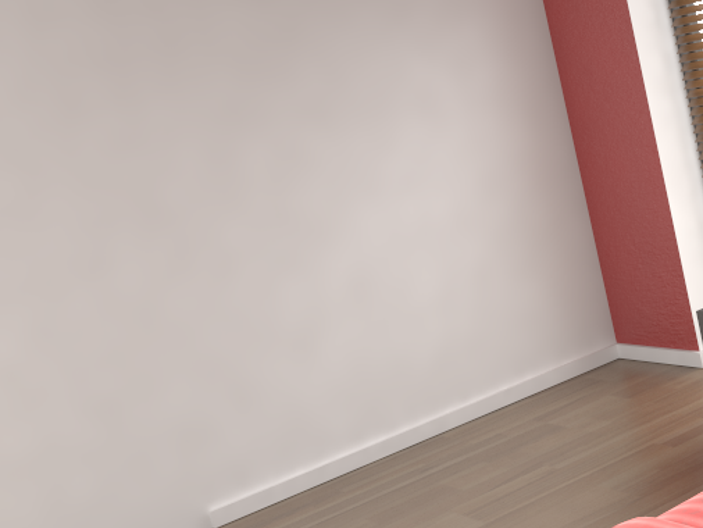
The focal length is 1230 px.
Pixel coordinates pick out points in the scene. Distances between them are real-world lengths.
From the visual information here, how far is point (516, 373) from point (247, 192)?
1359 millimetres

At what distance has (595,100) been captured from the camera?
4879 millimetres

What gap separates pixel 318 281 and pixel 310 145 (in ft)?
1.63

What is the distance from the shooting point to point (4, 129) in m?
4.00

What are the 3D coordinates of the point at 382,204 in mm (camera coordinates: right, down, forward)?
(119, -223, 4649)

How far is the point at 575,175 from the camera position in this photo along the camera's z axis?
200 inches

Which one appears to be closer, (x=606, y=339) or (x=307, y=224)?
(x=307, y=224)

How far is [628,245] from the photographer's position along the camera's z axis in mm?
4946

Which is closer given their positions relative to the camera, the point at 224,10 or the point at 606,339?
the point at 224,10

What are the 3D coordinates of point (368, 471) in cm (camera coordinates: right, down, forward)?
(7, 76, 453)

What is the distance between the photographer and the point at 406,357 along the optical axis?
4.71 metres

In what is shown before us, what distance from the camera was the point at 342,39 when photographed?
179 inches

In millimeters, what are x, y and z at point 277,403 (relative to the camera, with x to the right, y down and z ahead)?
(-262, 497, 4457)

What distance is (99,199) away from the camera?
415 centimetres

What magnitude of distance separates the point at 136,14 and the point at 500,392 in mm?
2011

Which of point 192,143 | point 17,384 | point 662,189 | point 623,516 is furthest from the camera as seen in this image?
point 662,189

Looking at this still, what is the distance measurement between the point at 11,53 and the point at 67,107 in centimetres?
24

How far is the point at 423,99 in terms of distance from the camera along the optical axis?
4.73 metres

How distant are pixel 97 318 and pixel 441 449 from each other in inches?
52.6

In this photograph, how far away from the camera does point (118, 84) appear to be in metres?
4.17

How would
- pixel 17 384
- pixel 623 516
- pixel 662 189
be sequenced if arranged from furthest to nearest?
pixel 662 189 → pixel 17 384 → pixel 623 516

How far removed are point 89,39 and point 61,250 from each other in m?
0.70

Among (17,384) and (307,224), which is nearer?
(17,384)
